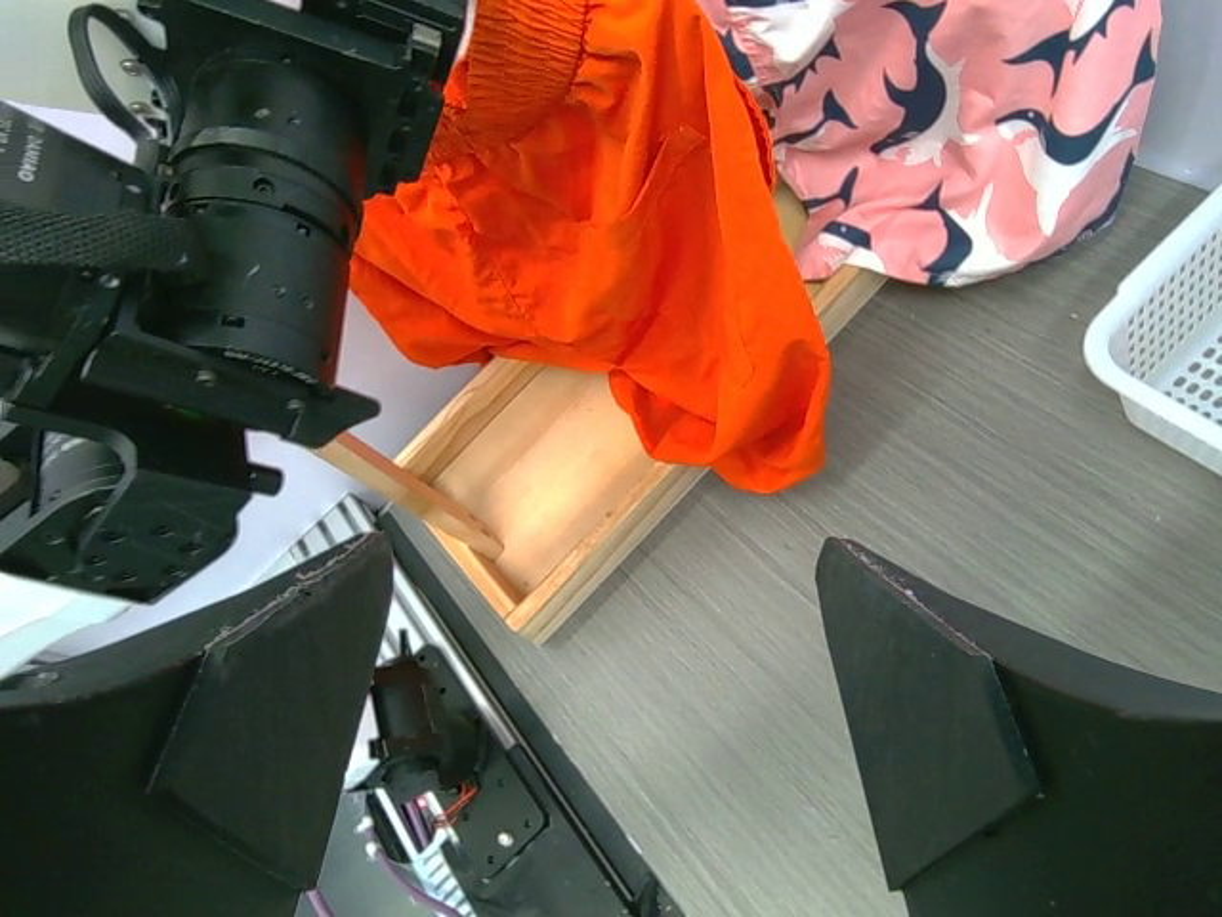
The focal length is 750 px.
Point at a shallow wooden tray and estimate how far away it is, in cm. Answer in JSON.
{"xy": [554, 516], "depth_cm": 70.3}
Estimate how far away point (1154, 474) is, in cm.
53.7
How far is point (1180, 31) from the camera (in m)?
0.545
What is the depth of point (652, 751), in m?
0.585
